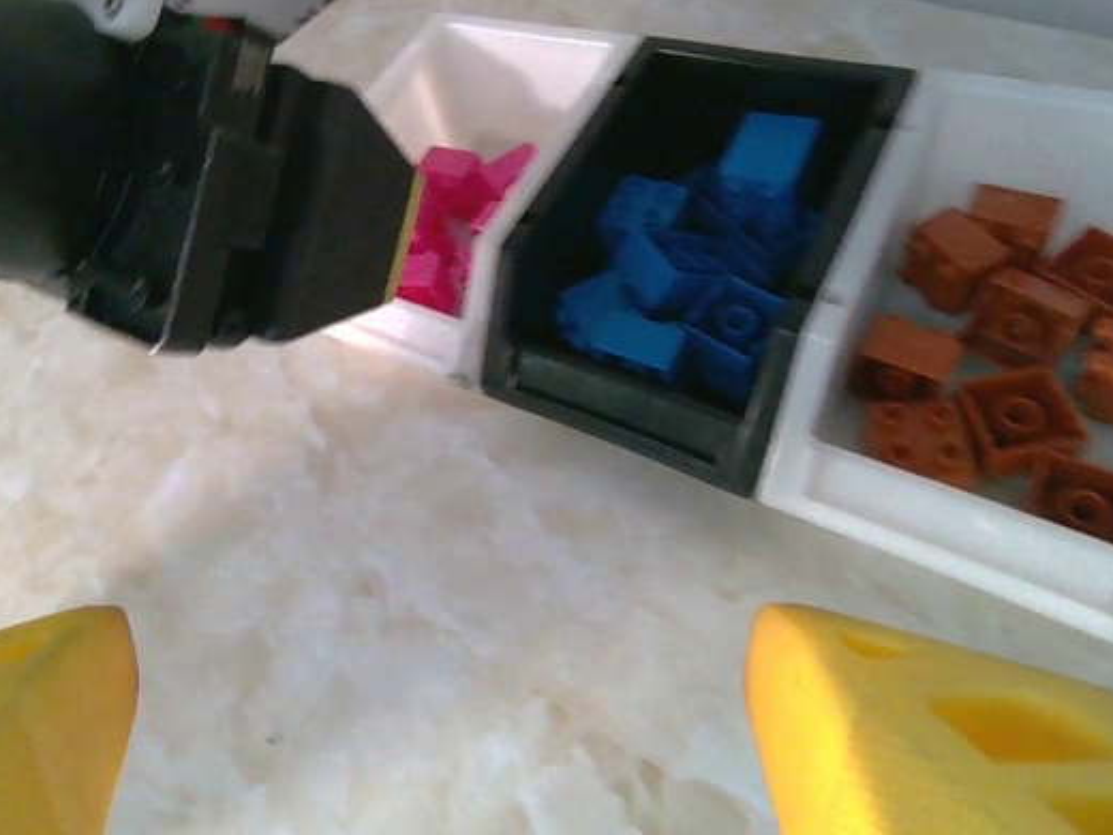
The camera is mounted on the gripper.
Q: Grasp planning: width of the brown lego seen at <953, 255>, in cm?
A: Looks like 3.1 cm.
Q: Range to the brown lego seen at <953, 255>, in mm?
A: Approximately 329 mm.
